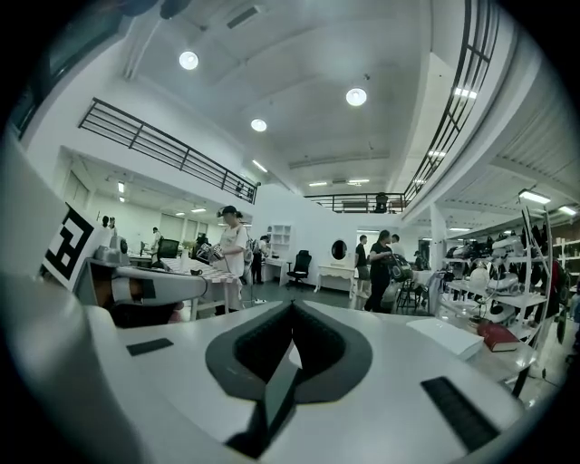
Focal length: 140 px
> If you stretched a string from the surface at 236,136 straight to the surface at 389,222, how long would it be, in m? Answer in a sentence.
I'd say 6.91 meters.
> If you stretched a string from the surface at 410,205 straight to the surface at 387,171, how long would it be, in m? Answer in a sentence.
I'd say 4.24 meters.
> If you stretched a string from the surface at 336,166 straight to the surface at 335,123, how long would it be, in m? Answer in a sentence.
I'd say 2.77 meters.
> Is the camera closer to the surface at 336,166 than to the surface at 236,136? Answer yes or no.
no
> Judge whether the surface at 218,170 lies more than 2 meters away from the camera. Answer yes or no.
yes
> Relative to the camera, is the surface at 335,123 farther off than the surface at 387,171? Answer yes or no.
no
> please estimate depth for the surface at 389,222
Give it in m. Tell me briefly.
Estimated at 4.55 meters.
